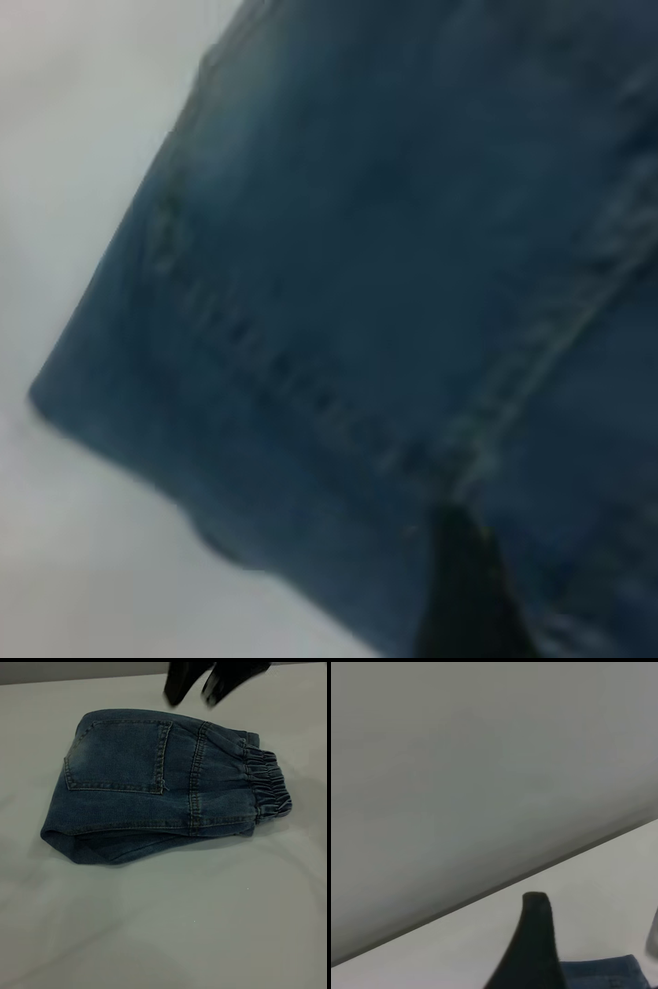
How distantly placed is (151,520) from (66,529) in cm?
3.7

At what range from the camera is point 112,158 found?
308mm

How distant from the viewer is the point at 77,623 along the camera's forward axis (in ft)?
1.025

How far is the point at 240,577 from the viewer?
0.291 m

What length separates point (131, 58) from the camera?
307mm

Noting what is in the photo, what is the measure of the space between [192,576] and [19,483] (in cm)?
8.0

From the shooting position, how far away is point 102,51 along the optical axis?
0.311 metres

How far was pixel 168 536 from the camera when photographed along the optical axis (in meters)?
0.300

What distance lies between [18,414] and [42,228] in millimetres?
73

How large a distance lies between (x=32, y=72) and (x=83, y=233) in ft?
0.226

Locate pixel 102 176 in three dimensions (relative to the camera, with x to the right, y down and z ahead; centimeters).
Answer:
(-8.4, -5.7, 30.9)

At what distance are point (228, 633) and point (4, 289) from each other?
15.6 centimetres

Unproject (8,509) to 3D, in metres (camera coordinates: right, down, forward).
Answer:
(-0.125, 0.070, 0.323)

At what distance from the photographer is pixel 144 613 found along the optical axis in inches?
11.93

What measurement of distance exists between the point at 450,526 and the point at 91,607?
0.767 feet

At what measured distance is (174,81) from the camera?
0.300 metres

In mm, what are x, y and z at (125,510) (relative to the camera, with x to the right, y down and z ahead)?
(-75, 67, 306)

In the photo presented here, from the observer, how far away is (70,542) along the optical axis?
1.028ft
